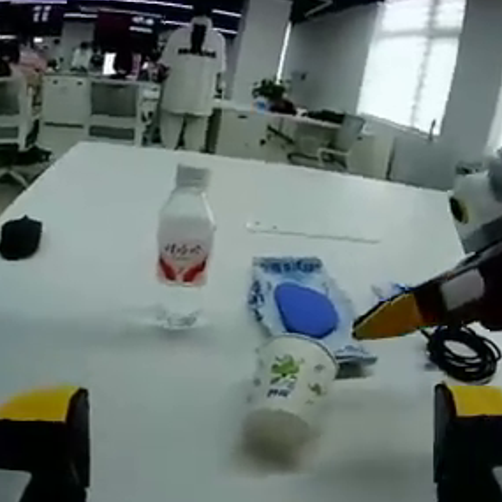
The true width of the bottle is 52 mm.
The vector from the bottle located at (185, 235) to the blue packet located at (295, 296) has a length of 193 mm.
